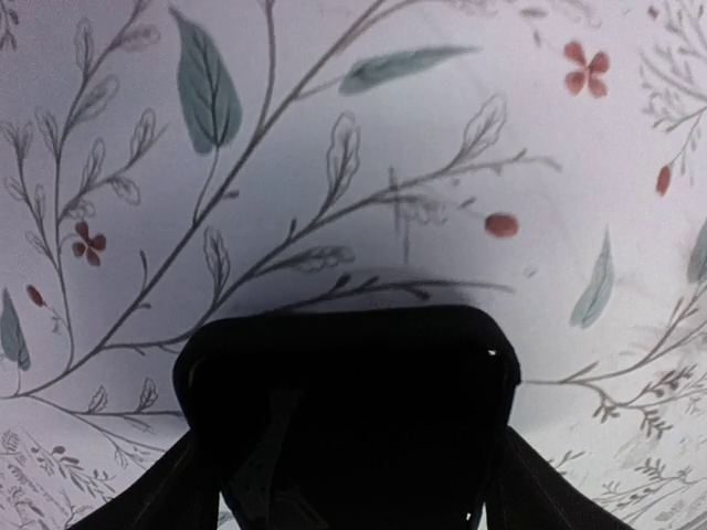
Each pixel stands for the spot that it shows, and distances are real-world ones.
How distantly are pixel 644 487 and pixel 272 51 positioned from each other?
0.213m

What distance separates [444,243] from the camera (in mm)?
80

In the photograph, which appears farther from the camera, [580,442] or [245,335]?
[580,442]

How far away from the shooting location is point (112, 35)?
0.066 metres

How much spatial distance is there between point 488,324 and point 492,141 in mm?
39

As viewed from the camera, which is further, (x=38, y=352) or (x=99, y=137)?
(x=38, y=352)

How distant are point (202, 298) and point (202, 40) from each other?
0.195 ft

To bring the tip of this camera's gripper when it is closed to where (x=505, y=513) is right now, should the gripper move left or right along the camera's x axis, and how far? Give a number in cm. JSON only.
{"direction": "right", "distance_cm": 3.9}

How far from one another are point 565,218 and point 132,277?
0.348ft

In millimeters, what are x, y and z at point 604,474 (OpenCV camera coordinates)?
(99, 83, 106)

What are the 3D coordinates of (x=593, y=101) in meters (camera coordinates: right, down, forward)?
(0.055, -0.036, 0.068)

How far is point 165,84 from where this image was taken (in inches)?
2.75

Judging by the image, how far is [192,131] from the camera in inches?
2.88

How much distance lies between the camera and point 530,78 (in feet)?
0.222

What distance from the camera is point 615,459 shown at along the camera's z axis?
104 mm

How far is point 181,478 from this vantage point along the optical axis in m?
0.069

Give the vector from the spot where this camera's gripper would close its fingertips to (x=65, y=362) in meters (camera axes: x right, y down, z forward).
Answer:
(-0.093, -0.018, 0.002)

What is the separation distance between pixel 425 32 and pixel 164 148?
0.200 feet

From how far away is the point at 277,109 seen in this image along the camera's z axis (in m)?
0.072

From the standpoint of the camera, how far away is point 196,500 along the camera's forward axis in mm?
77

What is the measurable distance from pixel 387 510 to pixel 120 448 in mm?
94

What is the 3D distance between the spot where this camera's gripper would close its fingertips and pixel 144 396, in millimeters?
63

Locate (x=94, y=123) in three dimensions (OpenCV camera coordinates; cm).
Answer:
(-6.2, -3.3, 7.2)

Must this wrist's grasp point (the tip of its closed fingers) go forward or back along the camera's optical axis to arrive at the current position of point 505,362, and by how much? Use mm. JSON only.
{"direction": "back", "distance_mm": 22}
